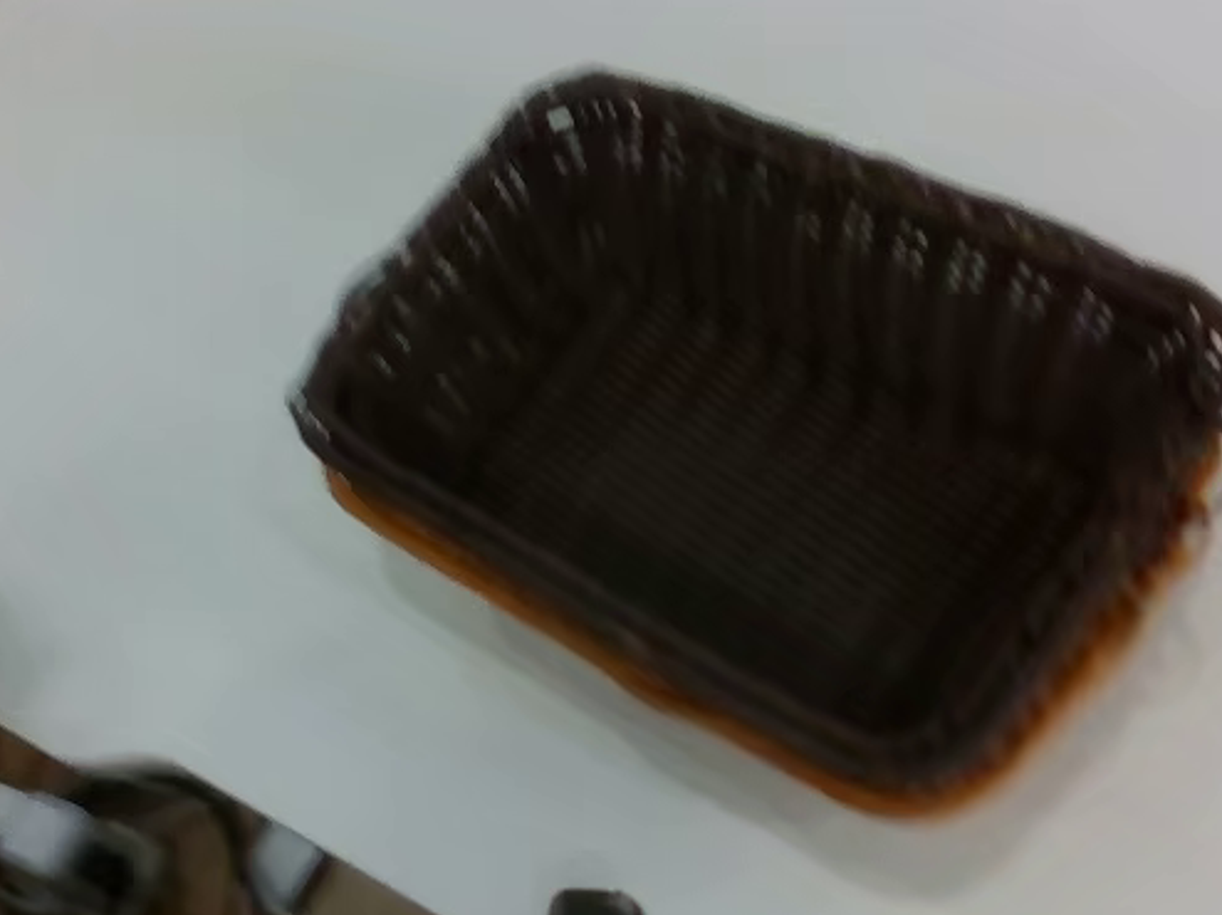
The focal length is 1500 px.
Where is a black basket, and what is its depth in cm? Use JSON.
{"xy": [773, 451], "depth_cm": 66.1}
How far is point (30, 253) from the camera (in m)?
0.894
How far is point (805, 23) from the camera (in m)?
0.779
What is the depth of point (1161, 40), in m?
0.705
